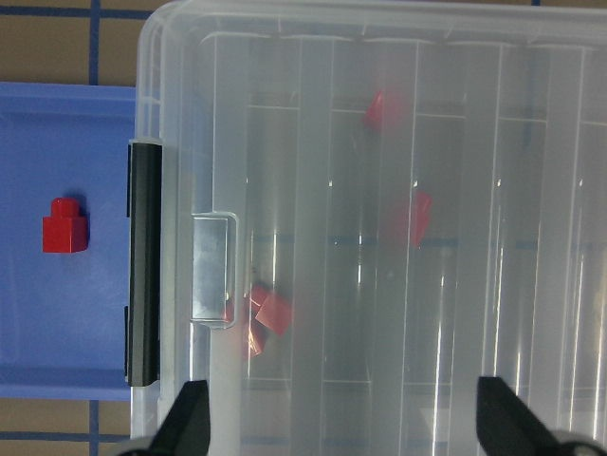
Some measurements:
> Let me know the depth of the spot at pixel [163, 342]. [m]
roughly 0.318 m
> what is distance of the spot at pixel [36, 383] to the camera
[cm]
roughly 47.7 cm
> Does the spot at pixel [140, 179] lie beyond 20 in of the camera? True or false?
false
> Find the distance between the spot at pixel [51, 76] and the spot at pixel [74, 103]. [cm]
roughly 4.9 cm
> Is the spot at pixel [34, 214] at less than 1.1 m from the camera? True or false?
true
